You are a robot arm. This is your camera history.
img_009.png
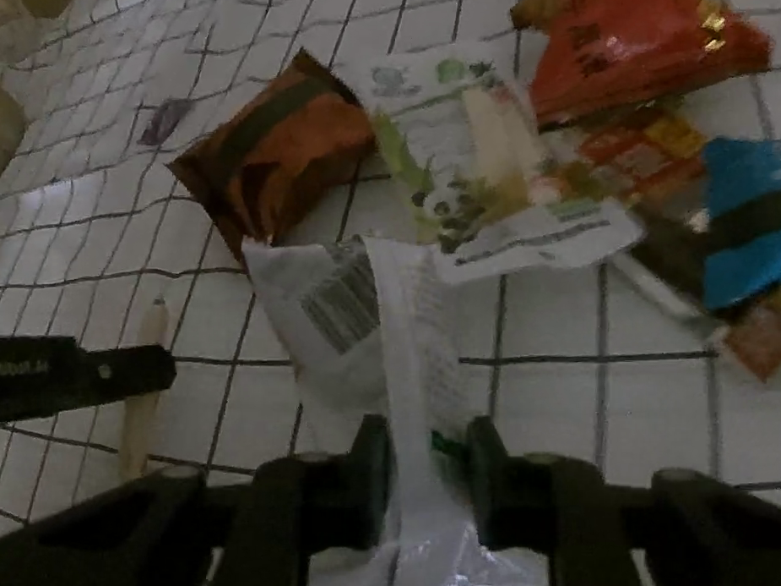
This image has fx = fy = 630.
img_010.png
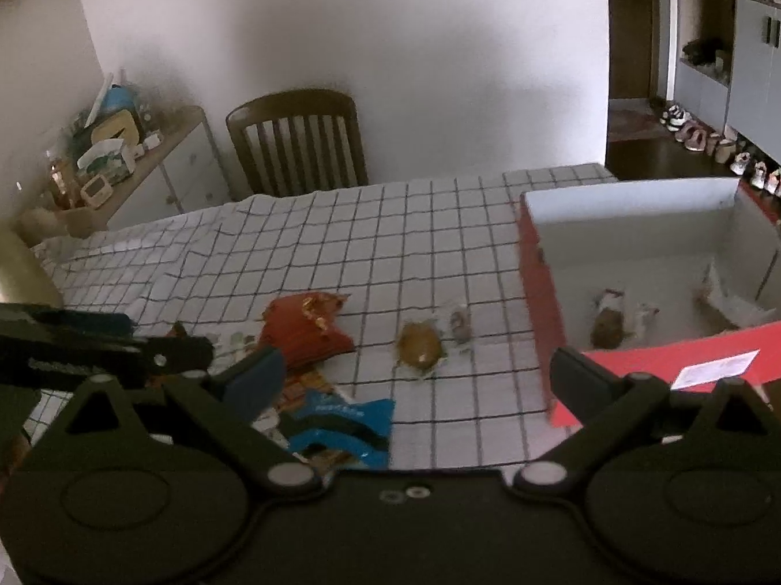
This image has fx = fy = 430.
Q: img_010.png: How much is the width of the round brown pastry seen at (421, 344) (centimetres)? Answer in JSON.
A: {"answer_cm": 4.5}
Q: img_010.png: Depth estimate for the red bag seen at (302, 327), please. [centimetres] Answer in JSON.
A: {"answer_cm": 39.4}
